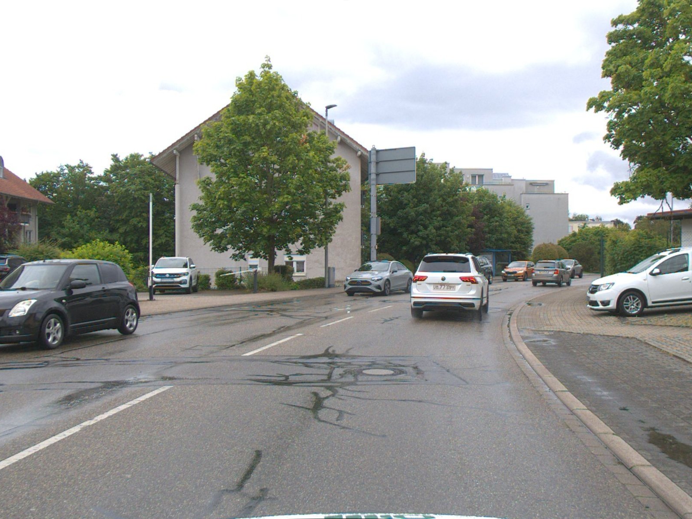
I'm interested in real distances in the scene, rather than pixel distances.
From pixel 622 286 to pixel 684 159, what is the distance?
7532 millimetres

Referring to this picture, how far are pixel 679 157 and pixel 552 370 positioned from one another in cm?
1606

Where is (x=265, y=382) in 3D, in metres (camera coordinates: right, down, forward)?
(-0.97, 1.43, 8.45)

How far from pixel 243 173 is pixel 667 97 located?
17.9 metres

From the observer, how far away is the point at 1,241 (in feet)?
114

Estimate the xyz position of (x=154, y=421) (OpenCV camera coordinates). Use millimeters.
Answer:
(-1739, 1399, 6351)

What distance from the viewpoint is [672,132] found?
76.2 ft

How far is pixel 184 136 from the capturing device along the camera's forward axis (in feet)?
143

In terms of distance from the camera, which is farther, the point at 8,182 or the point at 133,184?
the point at 133,184

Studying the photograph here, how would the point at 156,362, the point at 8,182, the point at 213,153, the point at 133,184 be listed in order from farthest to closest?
the point at 133,184 > the point at 8,182 > the point at 213,153 > the point at 156,362

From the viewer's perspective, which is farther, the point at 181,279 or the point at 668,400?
the point at 181,279

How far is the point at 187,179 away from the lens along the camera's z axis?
4560 centimetres

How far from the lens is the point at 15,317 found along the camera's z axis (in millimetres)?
11697

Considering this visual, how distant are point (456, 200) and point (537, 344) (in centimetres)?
3906

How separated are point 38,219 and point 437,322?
65.6m

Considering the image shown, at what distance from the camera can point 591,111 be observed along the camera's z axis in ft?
75.4

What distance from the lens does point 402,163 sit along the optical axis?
36.7 metres

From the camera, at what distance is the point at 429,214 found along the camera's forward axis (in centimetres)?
5099

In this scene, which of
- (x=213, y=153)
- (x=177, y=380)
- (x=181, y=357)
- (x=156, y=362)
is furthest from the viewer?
(x=213, y=153)

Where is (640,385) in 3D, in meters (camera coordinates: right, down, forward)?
(3.59, 1.46, 8.54)

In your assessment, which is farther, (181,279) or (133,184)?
(133,184)

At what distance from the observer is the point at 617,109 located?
22.3 metres

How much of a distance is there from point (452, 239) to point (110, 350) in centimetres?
4097
